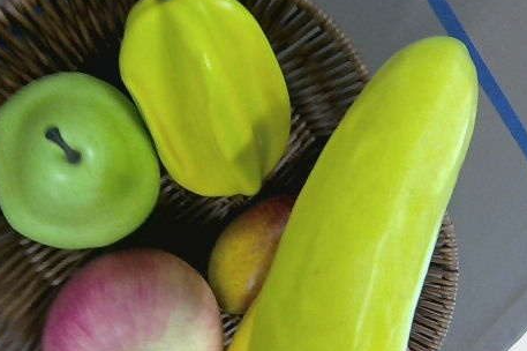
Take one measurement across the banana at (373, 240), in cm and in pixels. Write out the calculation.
Physical size ≈ 4.8 cm
Edge pixels: (289, 216), (432, 257)
Apparent size = √((432 - 289)² + (257 - 216)²) = 149 px
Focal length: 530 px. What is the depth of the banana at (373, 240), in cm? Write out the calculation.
Depth = focal length · physical size / apparent size = 530 · 4.8 / 149 = 17.1 cm
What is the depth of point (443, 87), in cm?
17.9
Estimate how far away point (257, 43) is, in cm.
23.4
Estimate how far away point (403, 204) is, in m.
0.16
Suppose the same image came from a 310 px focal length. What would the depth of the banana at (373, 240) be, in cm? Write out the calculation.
Depth = focal length · physical size / apparent size = 310 · 4.8 / 149 = 10.0 cm
